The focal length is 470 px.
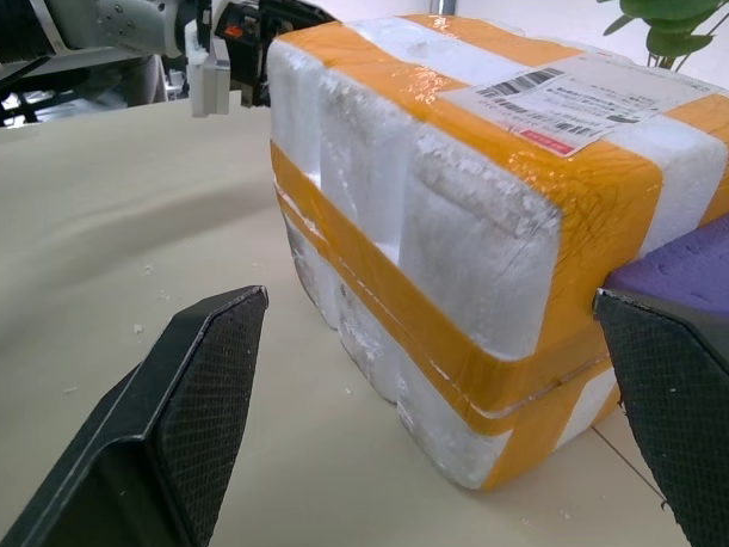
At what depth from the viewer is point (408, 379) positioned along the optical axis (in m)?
0.255

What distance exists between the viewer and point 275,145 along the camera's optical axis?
299 mm

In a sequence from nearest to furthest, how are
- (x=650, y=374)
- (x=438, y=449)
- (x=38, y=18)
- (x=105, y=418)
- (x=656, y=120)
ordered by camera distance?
1. (x=105, y=418)
2. (x=650, y=374)
3. (x=656, y=120)
4. (x=438, y=449)
5. (x=38, y=18)

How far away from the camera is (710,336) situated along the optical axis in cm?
7.0

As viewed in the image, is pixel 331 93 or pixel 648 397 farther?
pixel 331 93

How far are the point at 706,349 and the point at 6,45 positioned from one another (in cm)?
47.2

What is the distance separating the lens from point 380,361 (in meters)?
0.288

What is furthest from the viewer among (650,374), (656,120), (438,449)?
(438,449)

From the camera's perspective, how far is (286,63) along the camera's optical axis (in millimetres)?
248

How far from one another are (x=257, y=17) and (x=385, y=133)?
0.237 m

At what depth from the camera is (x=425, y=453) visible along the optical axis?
278 millimetres

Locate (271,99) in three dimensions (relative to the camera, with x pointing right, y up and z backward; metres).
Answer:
(-0.056, 0.105, -0.283)

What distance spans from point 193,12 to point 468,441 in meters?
0.363

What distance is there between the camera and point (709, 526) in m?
0.065

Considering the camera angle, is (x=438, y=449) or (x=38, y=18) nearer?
(x=438, y=449)

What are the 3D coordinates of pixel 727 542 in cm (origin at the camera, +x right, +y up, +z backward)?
(5.0, -3.7, -6.4)

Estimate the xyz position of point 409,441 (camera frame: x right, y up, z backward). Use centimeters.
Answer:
(2.9, -10.8, -30.4)

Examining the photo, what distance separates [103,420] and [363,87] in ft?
0.559

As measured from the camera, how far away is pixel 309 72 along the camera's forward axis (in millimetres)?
229

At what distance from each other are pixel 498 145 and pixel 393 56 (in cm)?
10.8

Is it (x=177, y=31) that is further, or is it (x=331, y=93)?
(x=177, y=31)

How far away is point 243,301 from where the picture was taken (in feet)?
0.293

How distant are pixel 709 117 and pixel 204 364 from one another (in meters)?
0.189
